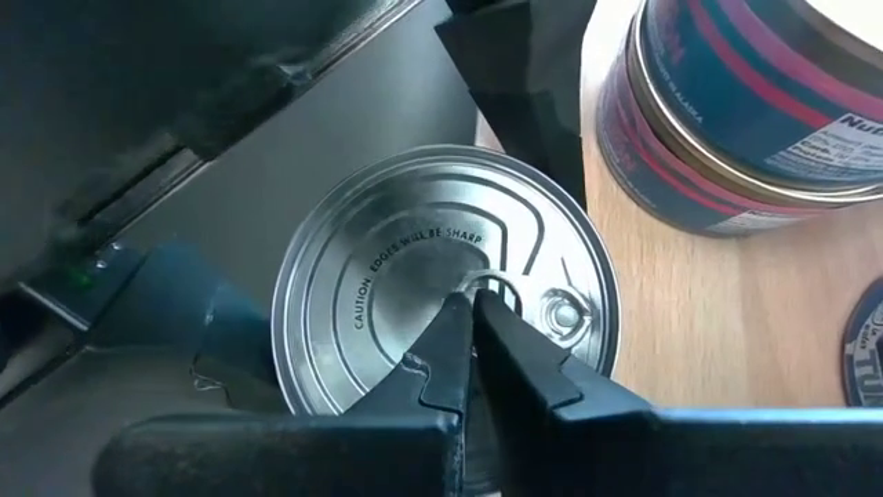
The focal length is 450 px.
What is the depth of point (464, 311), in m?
0.096
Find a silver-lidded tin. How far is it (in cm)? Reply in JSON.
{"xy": [449, 211], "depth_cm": 10.8}
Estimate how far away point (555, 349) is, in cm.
7.7
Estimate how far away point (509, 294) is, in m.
0.107
